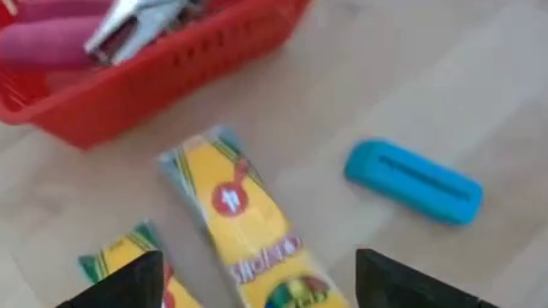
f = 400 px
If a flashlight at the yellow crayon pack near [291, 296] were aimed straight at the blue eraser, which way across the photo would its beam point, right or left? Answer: right
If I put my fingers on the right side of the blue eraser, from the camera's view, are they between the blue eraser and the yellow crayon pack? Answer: no
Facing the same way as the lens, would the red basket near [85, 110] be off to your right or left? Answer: left
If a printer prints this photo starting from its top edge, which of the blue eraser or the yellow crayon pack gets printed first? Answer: the blue eraser
